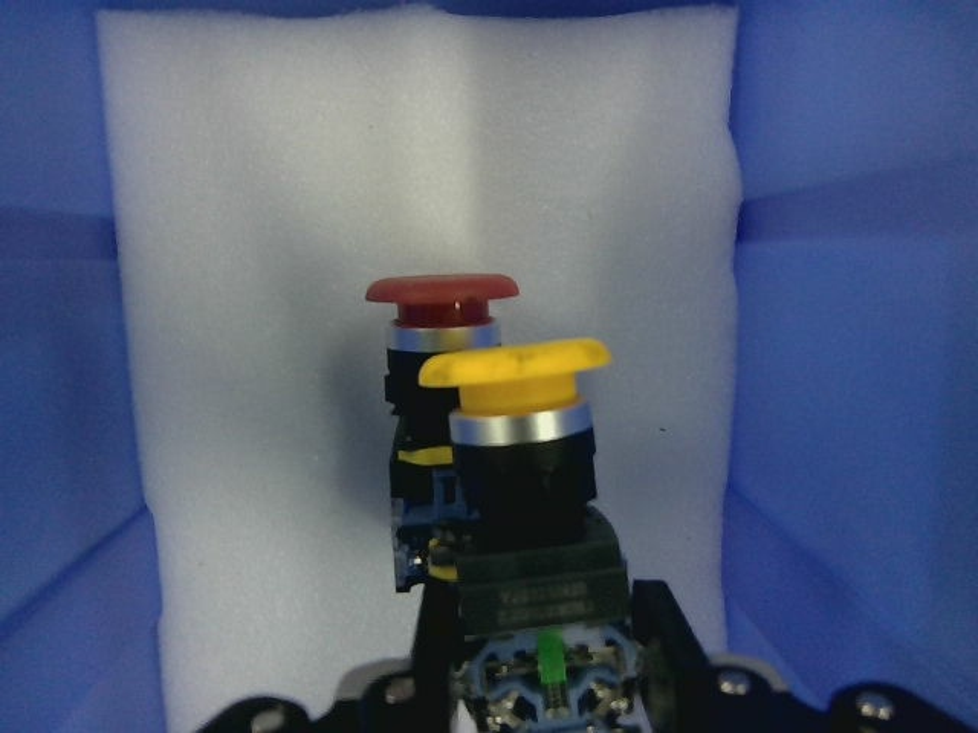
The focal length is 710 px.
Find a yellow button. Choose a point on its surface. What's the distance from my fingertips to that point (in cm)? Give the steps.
Where the fingertips would meet: pixel (546, 627), depth ~ 16.0 cm
Yellow button: pixel (505, 381), depth ~ 14.2 cm
Ahead = object depth - fingertip depth = 14.2 - 16.0 = -1.8 cm
Right of the fingertips ~ -0.9 cm
Down from the fingertips ~ -5.6 cm
Straight-line distance = sqrt(ahead**2 + right**2 + down**2) = sqrt((-1.8)**2 + (-0.9)**2 + (-5.6)**2) = 6.0 cm
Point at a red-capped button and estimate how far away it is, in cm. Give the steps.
Position in the image: (433, 301)
Edges: (441, 276), (443, 328)
Span in pixels = sqrt((443 - 441)**2 + (328 - 276)**2) = 52 px
Physical span ~ 1.3 cm
Depth = focal length * physical span / span in pixels = 710 * 1.3 / 52 = 17.8 cm
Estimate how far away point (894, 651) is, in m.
0.145
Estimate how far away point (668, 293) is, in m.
0.211
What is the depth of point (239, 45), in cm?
19.6
